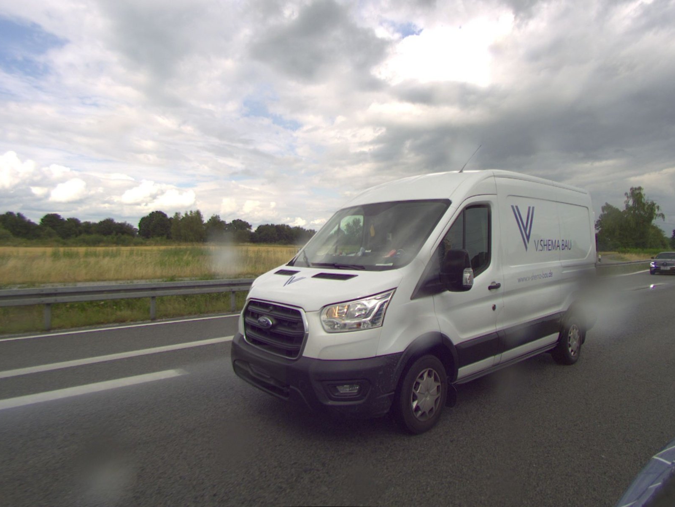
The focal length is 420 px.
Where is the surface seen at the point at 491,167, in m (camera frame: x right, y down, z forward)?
(1.63, -0.88, 4.46)

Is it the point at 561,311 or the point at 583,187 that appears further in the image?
the point at 583,187

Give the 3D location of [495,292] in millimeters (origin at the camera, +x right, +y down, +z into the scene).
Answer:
(1573, 368, 4202)

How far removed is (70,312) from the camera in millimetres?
9985

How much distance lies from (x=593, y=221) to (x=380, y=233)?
3171 mm

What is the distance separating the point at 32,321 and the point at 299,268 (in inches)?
315

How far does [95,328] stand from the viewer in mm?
7883

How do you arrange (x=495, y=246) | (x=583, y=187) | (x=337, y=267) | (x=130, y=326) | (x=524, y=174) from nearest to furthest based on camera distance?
(x=337, y=267), (x=495, y=246), (x=524, y=174), (x=583, y=187), (x=130, y=326)

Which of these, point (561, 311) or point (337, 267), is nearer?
point (337, 267)

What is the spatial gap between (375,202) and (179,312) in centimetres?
699

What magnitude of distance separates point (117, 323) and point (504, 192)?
27.0 ft

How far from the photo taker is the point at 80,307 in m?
10.6

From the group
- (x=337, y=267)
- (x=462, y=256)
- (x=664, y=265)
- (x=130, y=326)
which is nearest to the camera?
(x=462, y=256)

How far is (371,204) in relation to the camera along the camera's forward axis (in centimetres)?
515

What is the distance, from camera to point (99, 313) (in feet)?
30.0

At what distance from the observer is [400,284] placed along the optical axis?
11.4 feet

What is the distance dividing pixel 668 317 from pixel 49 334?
498 inches

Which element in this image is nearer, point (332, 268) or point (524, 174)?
point (332, 268)

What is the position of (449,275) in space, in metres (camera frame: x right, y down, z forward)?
(0.99, 0.18, 3.71)

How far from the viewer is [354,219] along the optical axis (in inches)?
211

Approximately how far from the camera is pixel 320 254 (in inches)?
197

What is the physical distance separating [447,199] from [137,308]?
9.76 meters

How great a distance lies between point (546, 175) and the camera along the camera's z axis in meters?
5.27
